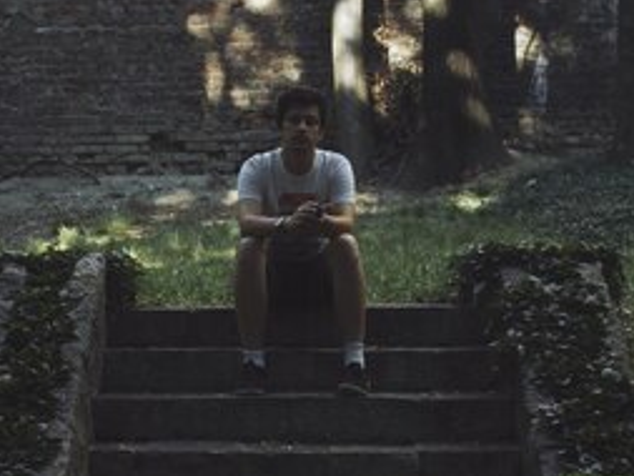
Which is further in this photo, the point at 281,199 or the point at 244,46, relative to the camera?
the point at 244,46

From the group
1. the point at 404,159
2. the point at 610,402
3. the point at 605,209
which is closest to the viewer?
the point at 610,402

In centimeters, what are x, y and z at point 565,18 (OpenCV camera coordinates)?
(229, -203, 1943)

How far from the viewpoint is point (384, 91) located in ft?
63.6

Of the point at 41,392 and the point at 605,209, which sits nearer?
the point at 41,392

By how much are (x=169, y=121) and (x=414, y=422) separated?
35.2 feet

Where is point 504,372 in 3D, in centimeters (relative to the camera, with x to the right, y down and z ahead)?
(83, 60, 930)

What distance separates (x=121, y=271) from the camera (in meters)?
10.0

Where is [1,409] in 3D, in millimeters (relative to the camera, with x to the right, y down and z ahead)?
(-1295, 704, 8573)

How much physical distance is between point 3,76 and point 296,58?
2.73 m

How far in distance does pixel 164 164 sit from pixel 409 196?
2.62 m

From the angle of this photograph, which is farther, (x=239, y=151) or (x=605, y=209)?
(x=239, y=151)

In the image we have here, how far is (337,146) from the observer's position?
18.9 meters

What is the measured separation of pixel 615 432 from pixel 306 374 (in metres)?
1.71

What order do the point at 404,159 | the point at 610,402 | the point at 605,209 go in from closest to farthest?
the point at 610,402 < the point at 605,209 < the point at 404,159

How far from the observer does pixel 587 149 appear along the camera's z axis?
759 inches

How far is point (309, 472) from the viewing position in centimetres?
863

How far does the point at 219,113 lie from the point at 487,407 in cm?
1071

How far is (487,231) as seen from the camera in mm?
15443

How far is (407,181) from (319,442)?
376 inches

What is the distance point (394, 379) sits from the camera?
9.51 m

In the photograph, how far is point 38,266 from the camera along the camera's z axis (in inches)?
391

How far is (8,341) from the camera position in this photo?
913cm
